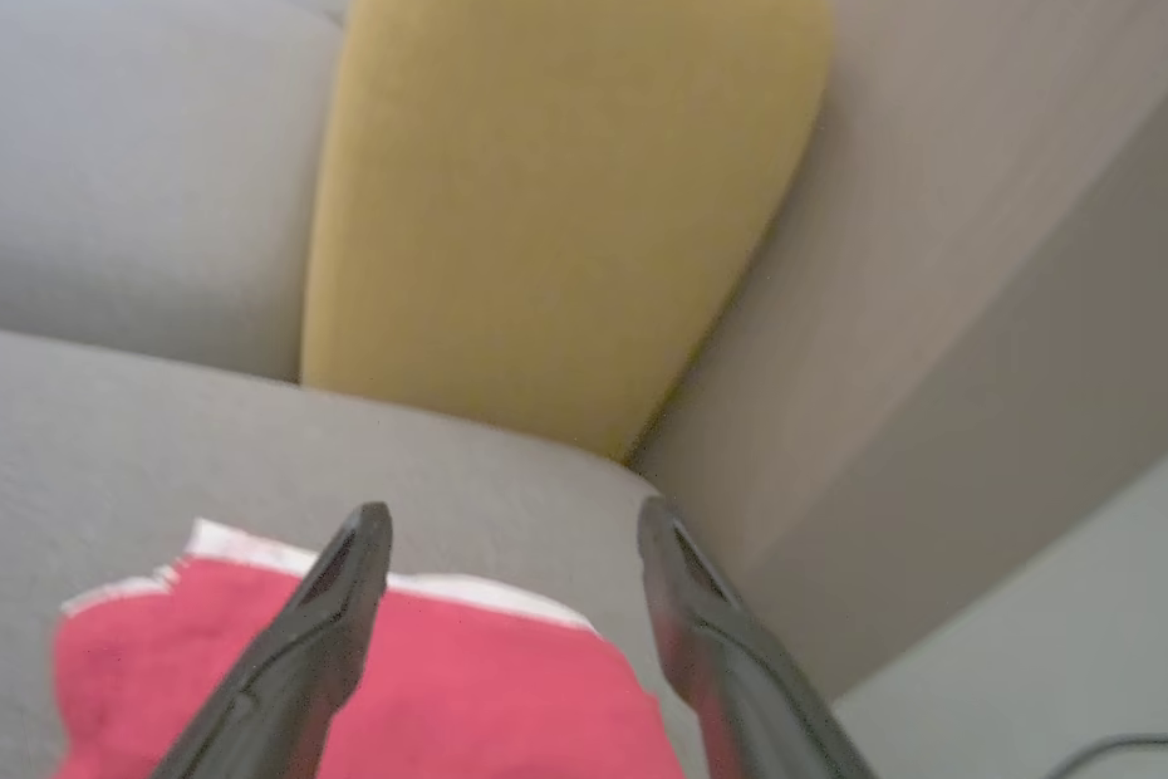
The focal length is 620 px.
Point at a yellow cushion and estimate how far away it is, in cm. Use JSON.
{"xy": [573, 111], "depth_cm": 35.1}
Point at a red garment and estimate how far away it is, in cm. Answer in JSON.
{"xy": [500, 768], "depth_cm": 17.1}
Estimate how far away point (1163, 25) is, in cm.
23.9
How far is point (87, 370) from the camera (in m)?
0.344
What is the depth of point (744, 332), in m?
0.470
